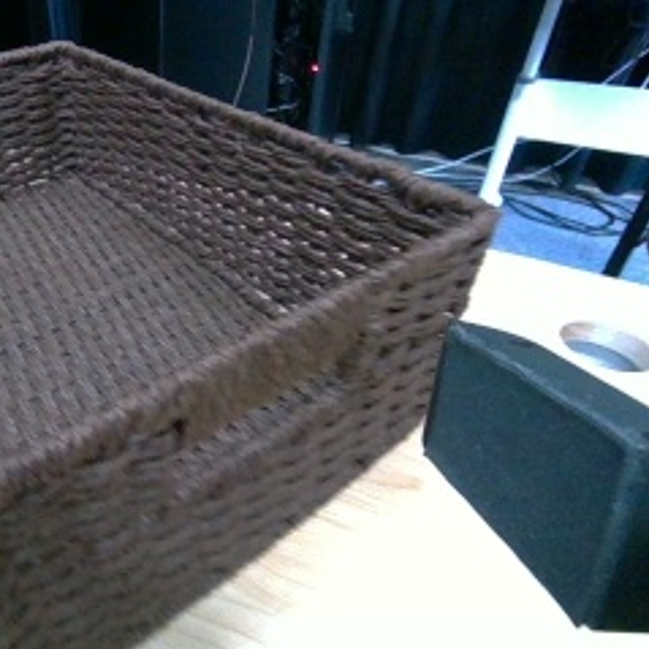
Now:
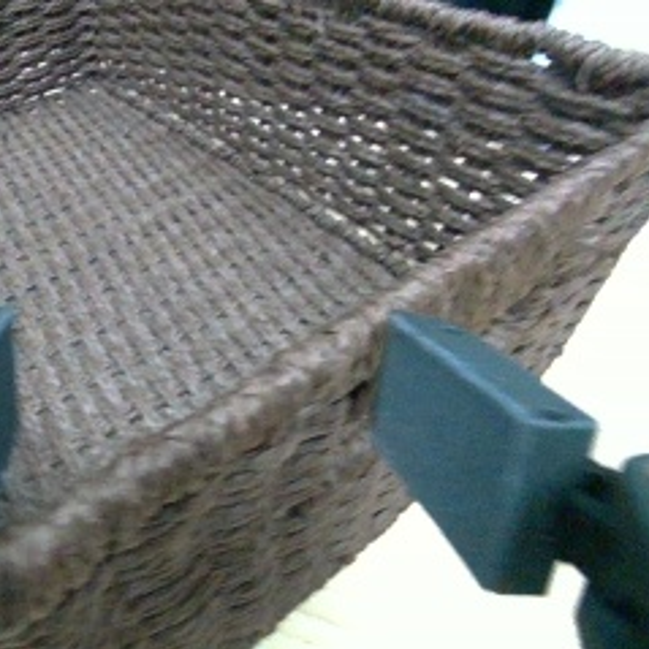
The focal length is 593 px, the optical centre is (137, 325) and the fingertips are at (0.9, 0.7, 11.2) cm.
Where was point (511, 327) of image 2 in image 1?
[341, 388]
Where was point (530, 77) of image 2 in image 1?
[380, 197]
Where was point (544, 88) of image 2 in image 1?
[389, 205]
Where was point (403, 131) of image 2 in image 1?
[303, 230]
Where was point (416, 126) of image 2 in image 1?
[312, 227]
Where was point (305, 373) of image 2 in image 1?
[124, 411]
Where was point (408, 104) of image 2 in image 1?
[304, 210]
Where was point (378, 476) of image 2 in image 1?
[240, 500]
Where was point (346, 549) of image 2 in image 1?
[221, 563]
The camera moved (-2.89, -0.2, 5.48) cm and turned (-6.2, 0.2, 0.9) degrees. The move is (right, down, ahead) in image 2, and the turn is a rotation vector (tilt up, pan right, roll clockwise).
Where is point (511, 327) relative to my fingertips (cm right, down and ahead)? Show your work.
Same point in image 1: (341, 388)
Lens distortion: small
Without the rotation = (341, 388) rotated by (6.2, -0.2, -0.9) degrees = (338, 320)
Shift in x = 338 - 511 = -173 px
Pixels from centre = 338 - 137 = 201 px
Depth = (focal length * move right - pixels from centre * move ahead) / shift = (593 * (-2.89) - 201 * 5.48) / (-173) = (-1713.77 - 1101.48) / (-173) = -2815.25 / (-173) = 16.3 cm
Right of the camera = (x - centre x) * depth / focal length = (511 - 137) * 16.3 / 593 = 10.3 cm
Down from the camera = (y - centre y) * depth / focal length = (327 - 325) * 16.3 / 593 = 0.1 cm
From the fingertips = (right, down, depth) - fingertips = (10.3, 0.1, 16.3) - (0.9, 0.7, 11.2) = (9.4, -0.6, 5.1) cm
Is that point where the fingertips would close? no
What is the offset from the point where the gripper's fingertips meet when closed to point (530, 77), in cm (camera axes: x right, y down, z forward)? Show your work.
Same point in image 1: (380, 197)
Lens distortion: small
Without the rotation = (380, 197) rotated by (6.2, -0.2, -0.9) degrees = (382, 124)
Shift in x = 382 - 530 = -148 px
Pixels from centre = 382 - 137 = 245 px
Depth = (focal length * move right - pixels from centre * move ahead) / shift = (593 * (-2.89) - 245 * 5.48) / (-148) = (-1713.77 - 1342.6) / (-148) = -3056.37 / (-148) = 20.7 cm
Right of the camera ≈ 13.9 cm
Down from the camera ≈ -8.7 cm
From the fingertips = (right, down, depth) - fingertips = (13.9, -8.7, 20.7) - (0.9, 0.7, 11.2) = (13.0, -9.4, 9.5) cm
Is that point where the fingertips would close? no
